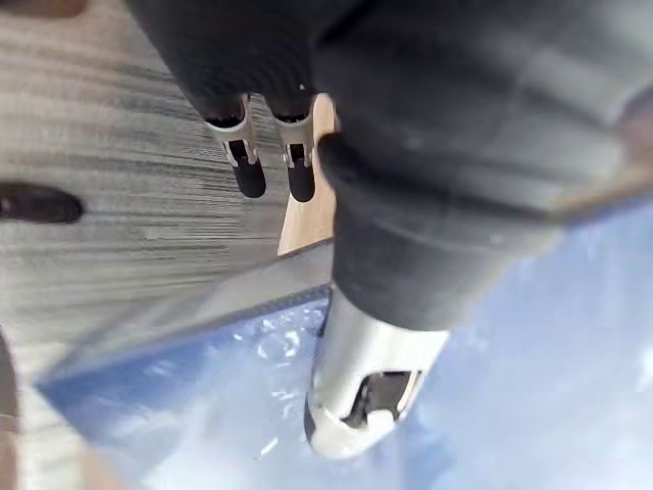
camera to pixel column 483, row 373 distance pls 16 centimetres.
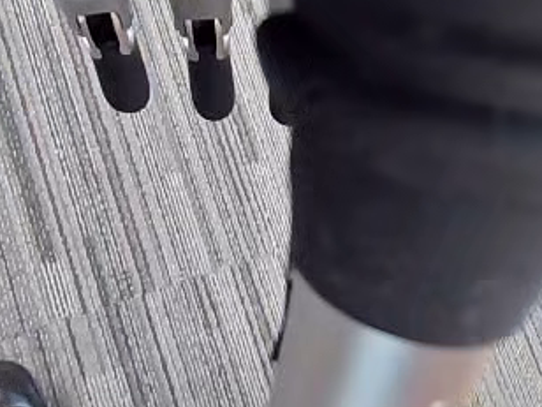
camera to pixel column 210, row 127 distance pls 53 centimetres.
